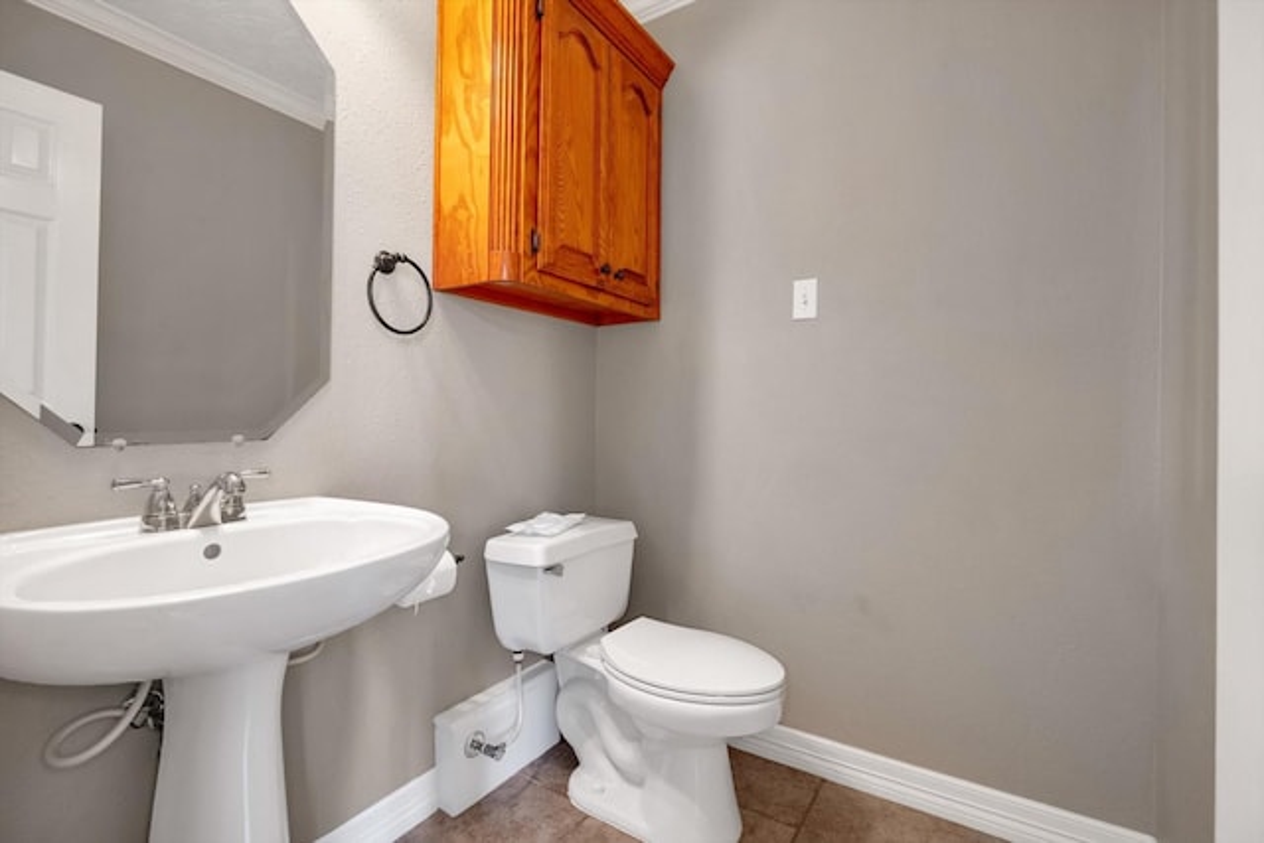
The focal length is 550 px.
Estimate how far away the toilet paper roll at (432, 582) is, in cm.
116.3
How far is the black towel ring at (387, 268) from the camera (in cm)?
128.0
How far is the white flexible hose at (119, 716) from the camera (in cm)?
87.3
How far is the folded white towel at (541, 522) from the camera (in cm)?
154.2
